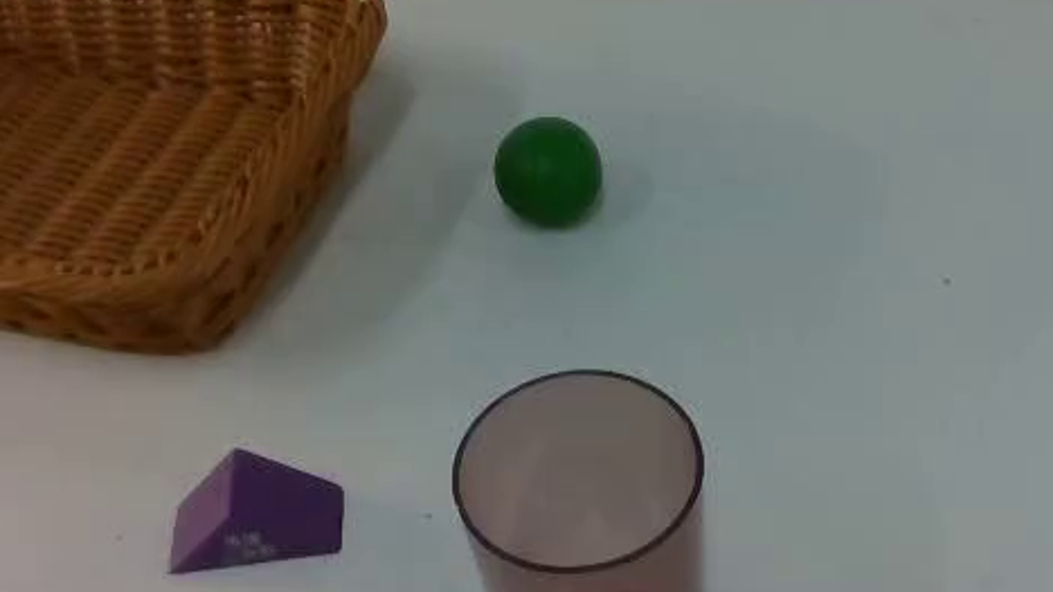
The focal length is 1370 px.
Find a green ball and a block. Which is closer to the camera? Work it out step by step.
Green ball: at (547, 172), depth ≈ 55.4 cm
Block: at (253, 512), depth ≈ 45.5 cm
Comparison: 45.5 < 55.4
Closer to the camera: block
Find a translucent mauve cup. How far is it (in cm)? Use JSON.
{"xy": [581, 534], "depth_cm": 43.6}
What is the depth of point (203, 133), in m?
0.612
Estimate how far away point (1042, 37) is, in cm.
64.6
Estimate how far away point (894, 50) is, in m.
0.646
